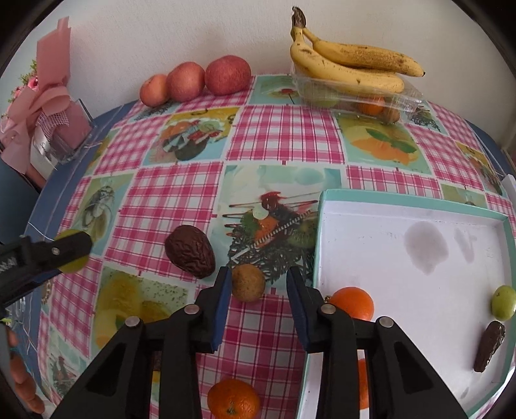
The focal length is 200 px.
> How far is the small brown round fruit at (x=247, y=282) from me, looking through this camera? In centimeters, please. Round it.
12 centimeters.
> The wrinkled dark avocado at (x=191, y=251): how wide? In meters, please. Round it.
0.04 meters.
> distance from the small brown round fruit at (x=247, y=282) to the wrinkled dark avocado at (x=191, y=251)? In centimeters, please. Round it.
4 centimeters.
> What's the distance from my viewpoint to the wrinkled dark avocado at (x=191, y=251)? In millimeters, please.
132 millimeters.
